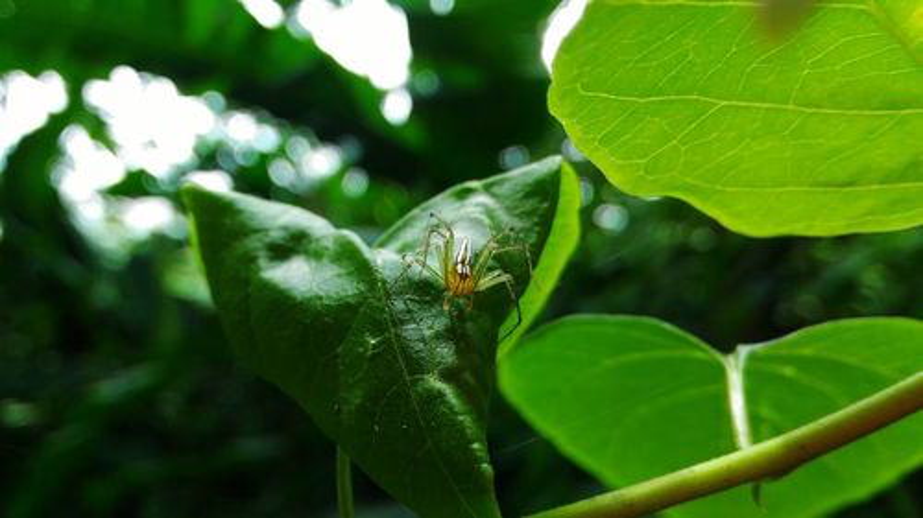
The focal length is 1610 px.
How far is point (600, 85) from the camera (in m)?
0.218
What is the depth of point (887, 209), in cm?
24.4
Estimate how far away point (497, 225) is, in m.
0.247
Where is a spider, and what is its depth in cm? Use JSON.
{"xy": [466, 264], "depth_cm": 23.8}
